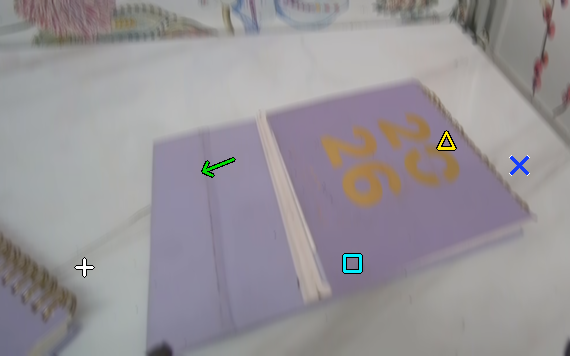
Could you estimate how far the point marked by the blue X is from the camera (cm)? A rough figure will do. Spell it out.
twenty-six centimetres
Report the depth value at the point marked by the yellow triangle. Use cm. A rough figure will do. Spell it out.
twenty-seven centimetres
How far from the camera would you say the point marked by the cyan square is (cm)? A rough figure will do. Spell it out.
twenty-one centimetres
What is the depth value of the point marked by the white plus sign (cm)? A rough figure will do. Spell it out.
twenty-four centimetres
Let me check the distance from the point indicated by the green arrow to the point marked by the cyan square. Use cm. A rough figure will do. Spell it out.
thirteen centimetres
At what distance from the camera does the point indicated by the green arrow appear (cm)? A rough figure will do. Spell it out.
twenty-nine centimetres
